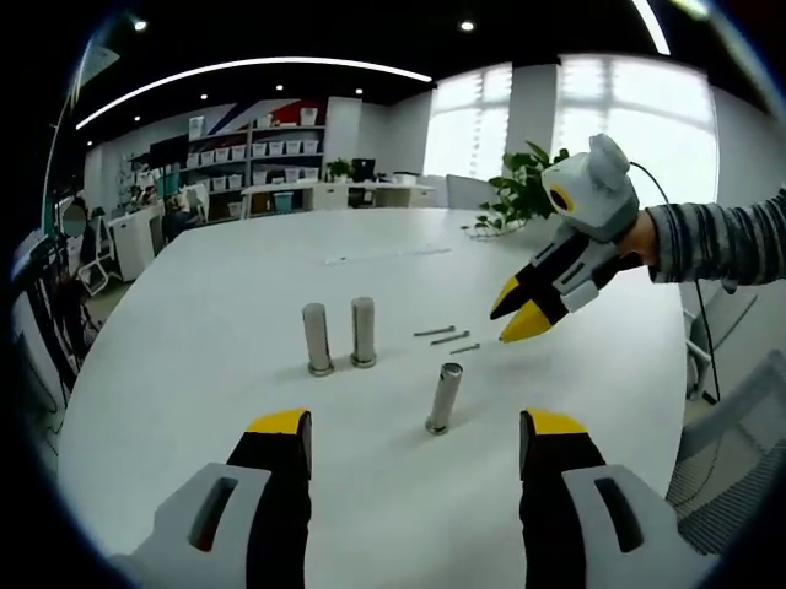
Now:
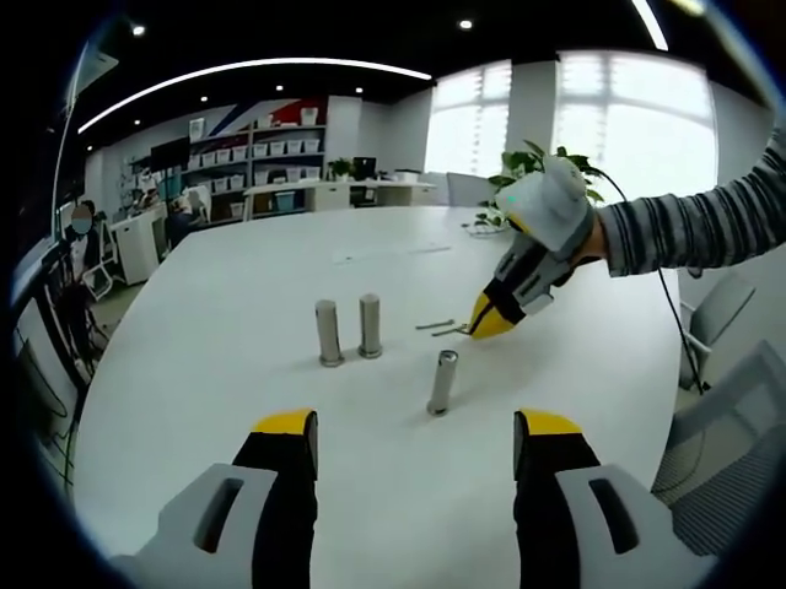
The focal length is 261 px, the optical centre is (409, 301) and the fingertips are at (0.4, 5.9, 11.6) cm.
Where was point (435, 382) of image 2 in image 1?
[435, 398]
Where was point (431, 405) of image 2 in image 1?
[430, 422]
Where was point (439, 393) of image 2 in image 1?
[439, 410]
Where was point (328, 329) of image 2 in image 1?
[317, 335]
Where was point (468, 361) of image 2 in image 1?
[471, 376]
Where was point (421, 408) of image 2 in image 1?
[419, 424]
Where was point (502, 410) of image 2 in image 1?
[505, 427]
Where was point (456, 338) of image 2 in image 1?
[458, 346]
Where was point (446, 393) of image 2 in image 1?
[448, 410]
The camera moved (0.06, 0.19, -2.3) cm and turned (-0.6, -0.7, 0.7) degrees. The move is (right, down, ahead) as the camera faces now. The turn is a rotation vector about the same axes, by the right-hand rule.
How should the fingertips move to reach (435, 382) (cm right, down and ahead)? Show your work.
Same point in image 1: (435, 398)
Lens distortion: too large to triangulate
Depth ≈ 19.2 cm
Right of the camera ≈ 2.0 cm
Down from the camera ≈ 6.2 cm
From the fingertips = (right, down, depth) − fingertips = (2.0, 6.2, 19.2) − (0.4, 5.9, 11.6) = (1.6, 0.3, 7.6) cm
Between the fingers? no
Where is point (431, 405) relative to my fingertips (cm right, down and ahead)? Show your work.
Same point in image 1: (430, 422)
Lens distortion: too large to triangulate
Depth ≈ 20.4 cm
Right of the camera ≈ 1.8 cm
Down from the camera ≈ 8.7 cm
From the fingertips = (right, down, depth) − fingertips = (1.8, 8.7, 20.4) − (0.4, 5.9, 11.6) = (1.4, 2.8, 8.8) cm
Between the fingers? no
